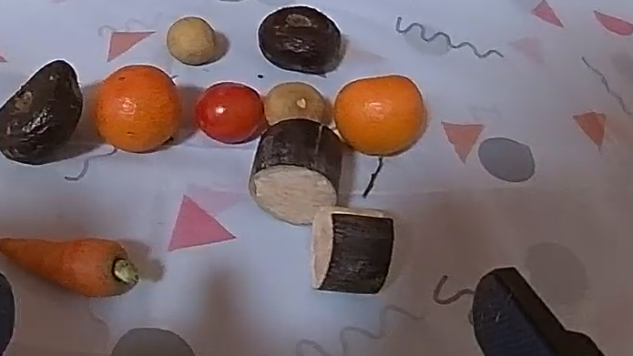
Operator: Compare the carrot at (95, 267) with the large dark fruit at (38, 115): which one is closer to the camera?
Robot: The carrot
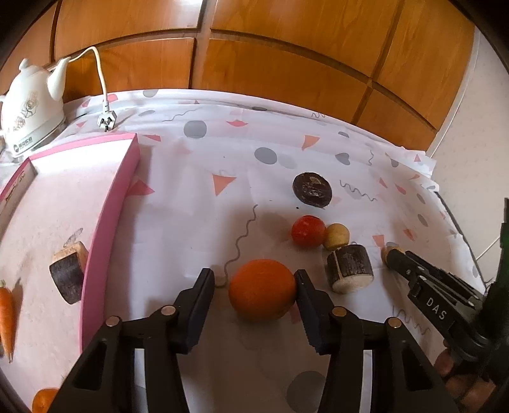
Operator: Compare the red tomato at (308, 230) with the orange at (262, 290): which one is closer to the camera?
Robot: The orange
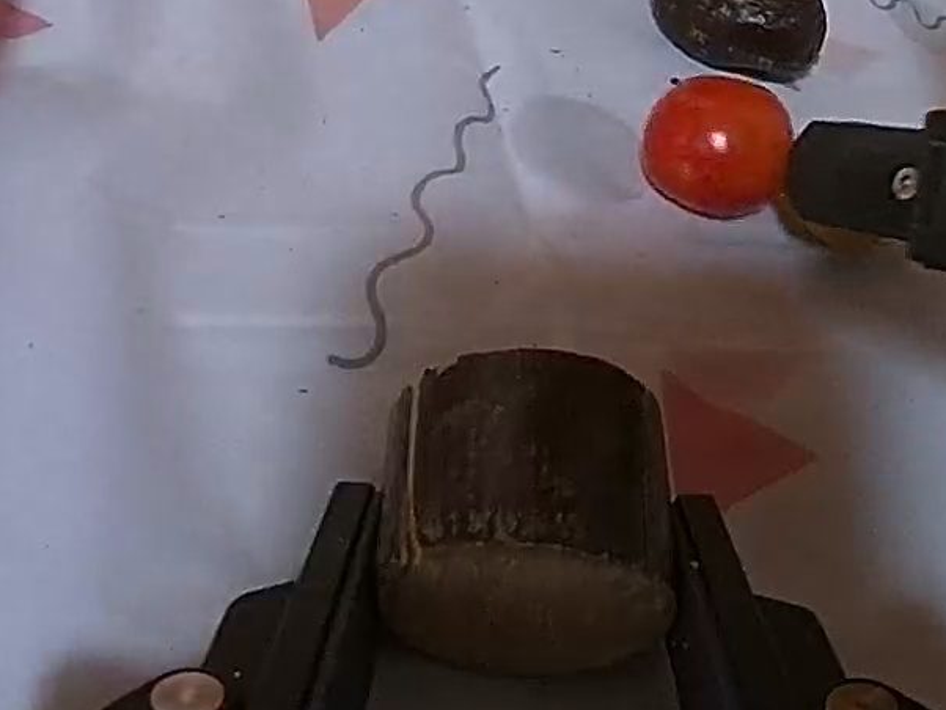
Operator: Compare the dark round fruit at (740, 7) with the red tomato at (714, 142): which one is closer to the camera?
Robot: The red tomato
